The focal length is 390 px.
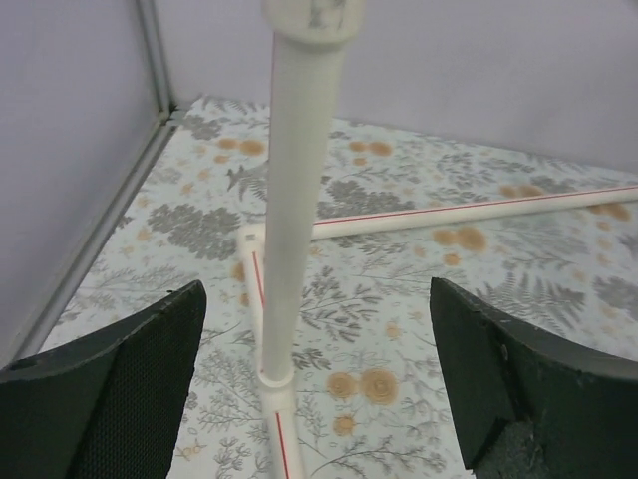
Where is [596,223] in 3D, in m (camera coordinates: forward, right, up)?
(0.615, 0.432, 0.028)

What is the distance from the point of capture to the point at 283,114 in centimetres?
15.7

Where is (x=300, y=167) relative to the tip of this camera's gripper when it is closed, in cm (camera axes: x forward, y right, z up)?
(2.4, -0.9, 5.2)

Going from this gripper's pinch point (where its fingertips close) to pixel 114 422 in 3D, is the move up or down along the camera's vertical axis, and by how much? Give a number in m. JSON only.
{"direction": "down", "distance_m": 0.019}

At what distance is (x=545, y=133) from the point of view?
686 millimetres

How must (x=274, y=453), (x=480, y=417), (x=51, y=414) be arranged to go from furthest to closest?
(x=274, y=453), (x=480, y=417), (x=51, y=414)

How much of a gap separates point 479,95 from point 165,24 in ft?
1.709

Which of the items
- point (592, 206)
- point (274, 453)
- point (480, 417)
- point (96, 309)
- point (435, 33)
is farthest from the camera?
point (592, 206)

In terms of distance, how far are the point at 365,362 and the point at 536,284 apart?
26.9 centimetres

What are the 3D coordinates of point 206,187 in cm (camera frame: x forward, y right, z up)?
(56.0, -16.9, 7.7)

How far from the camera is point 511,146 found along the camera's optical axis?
714 millimetres

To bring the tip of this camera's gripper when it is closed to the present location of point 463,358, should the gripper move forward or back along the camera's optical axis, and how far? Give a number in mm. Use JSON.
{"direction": "back", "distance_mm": 34}

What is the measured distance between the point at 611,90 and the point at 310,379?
2.117 ft

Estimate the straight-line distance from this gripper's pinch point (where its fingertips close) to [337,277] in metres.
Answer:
0.342

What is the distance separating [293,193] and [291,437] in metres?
0.255

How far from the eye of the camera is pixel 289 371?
35.2cm

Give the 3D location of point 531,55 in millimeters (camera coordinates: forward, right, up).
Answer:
(592, 317, 283)

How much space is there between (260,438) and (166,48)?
0.608m

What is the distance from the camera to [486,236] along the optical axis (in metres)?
0.566

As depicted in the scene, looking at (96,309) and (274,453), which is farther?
(96,309)

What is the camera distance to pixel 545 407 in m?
0.075

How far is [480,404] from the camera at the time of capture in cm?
10.3

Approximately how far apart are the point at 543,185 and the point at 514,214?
4.28 inches

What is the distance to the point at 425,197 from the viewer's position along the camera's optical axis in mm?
604

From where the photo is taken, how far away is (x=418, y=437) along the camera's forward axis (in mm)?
382

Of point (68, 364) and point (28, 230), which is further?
point (28, 230)

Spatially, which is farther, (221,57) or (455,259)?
(221,57)
